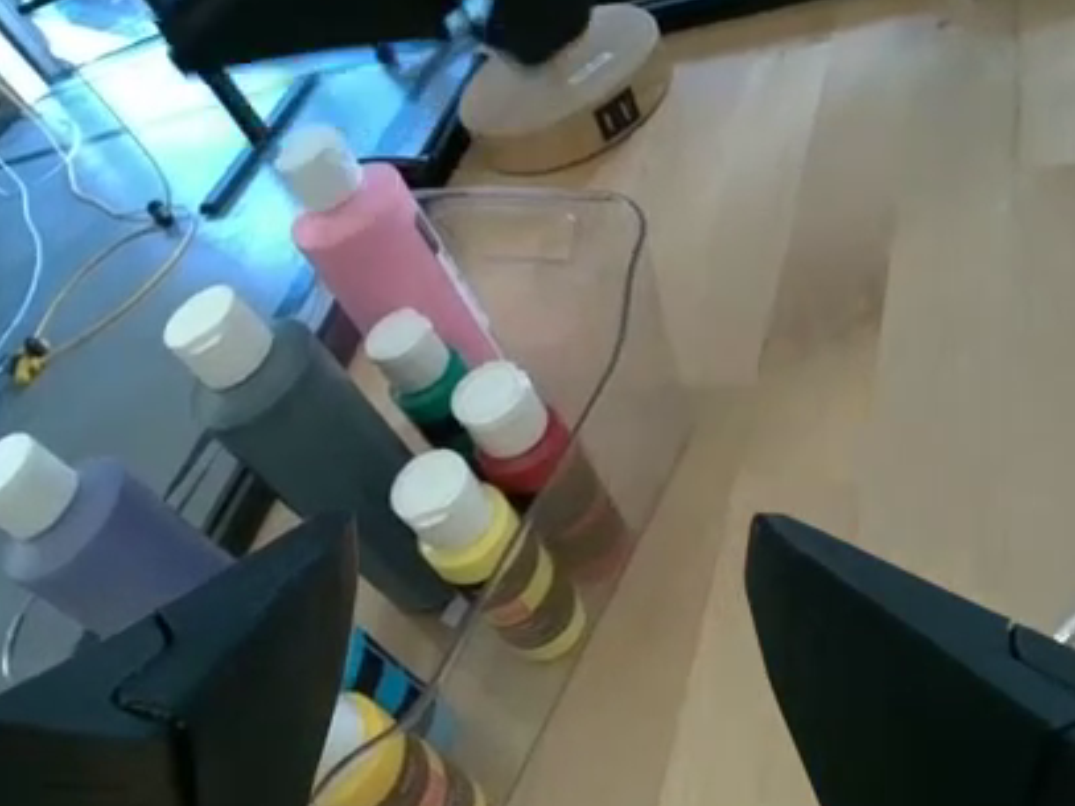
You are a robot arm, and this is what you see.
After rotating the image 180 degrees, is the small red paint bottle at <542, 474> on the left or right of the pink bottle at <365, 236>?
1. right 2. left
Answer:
2
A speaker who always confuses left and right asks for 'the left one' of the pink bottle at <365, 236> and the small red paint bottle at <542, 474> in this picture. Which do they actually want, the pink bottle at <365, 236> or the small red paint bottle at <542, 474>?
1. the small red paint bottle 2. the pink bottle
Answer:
1
